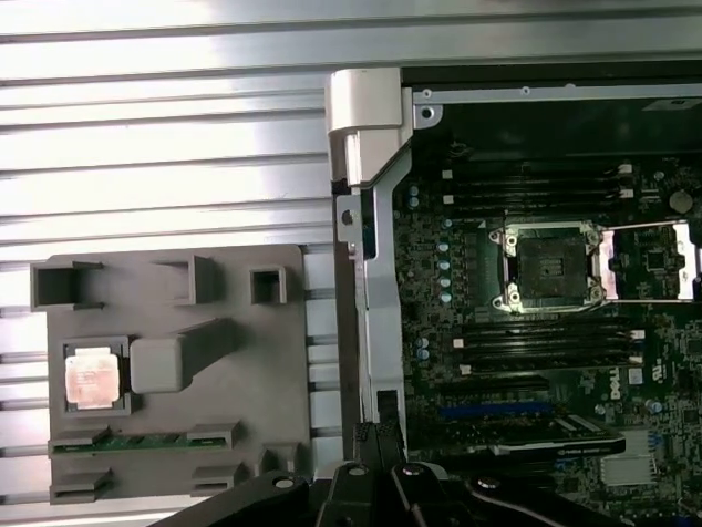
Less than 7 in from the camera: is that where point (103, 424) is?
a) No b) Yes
a
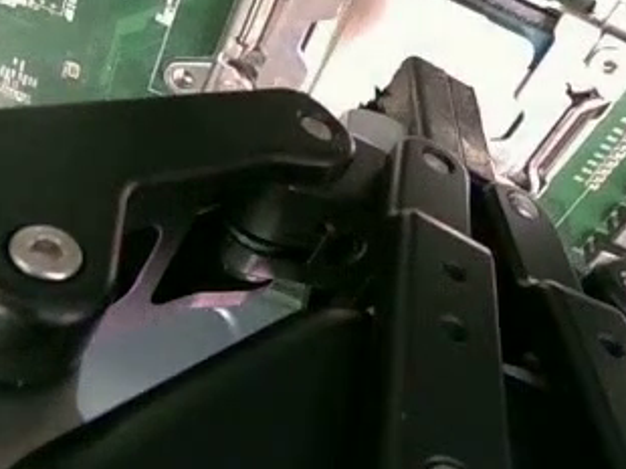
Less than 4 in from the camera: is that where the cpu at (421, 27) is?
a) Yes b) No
b
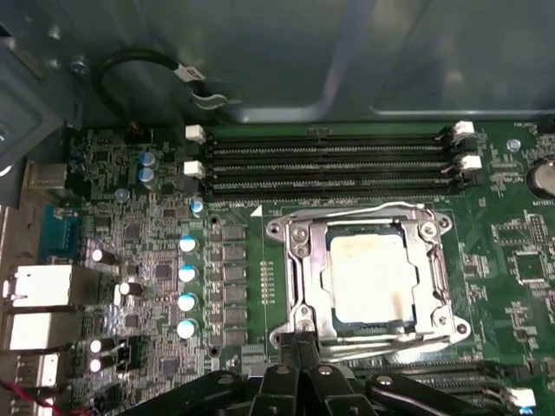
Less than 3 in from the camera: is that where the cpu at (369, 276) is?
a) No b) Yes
a
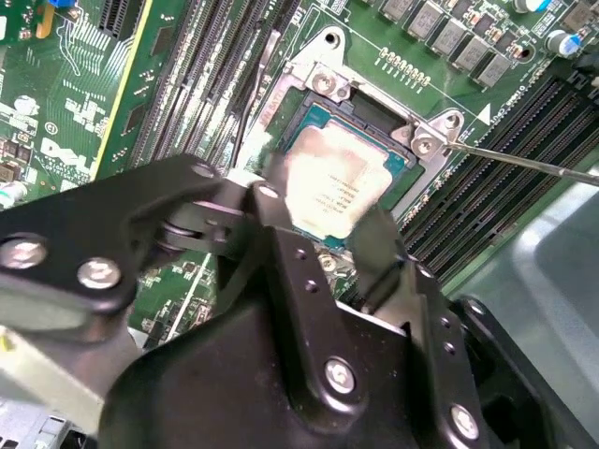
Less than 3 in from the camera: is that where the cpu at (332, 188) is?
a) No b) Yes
a
